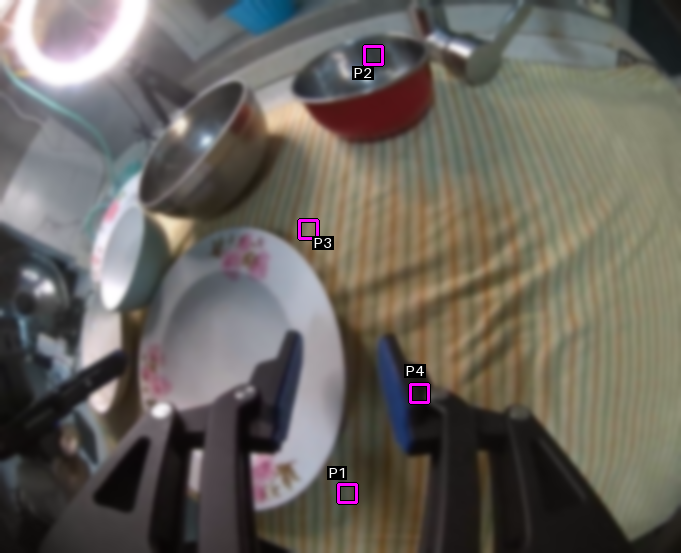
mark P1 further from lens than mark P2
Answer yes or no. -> no
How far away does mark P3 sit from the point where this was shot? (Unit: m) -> 0.196
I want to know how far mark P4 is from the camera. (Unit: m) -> 0.079
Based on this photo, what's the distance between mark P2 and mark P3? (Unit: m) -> 0.165
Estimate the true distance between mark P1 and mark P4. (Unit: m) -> 0.112
